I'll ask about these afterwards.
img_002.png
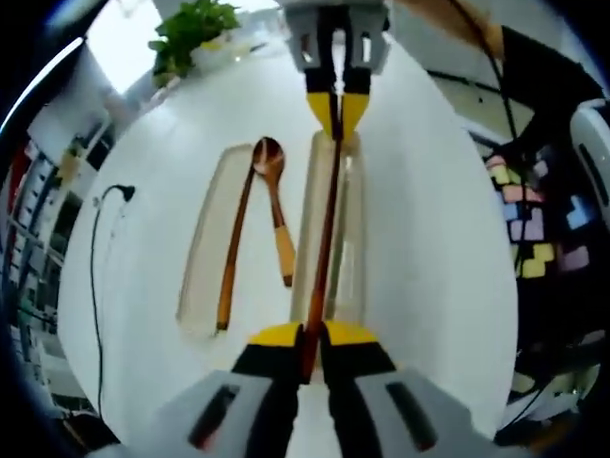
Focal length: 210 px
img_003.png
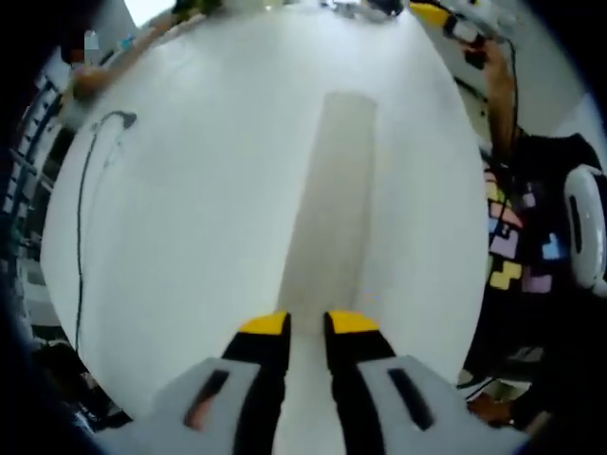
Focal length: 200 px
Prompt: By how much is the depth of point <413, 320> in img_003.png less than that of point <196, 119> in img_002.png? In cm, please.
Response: 22.4 cm.

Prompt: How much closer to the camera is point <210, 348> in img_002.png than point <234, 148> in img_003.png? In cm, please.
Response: 3.2 cm.

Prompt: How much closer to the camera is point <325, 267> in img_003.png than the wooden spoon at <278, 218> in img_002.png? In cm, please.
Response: 4.8 cm.

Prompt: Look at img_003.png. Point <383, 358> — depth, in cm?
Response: 6.2 cm.

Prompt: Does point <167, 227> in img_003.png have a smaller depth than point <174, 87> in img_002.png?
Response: Yep.

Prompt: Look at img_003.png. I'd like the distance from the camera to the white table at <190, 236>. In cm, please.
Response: 16.9 cm.

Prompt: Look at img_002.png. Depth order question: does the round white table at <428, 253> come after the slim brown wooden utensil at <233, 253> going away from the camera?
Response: Nope.

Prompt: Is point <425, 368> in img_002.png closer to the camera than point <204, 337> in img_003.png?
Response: Yep.

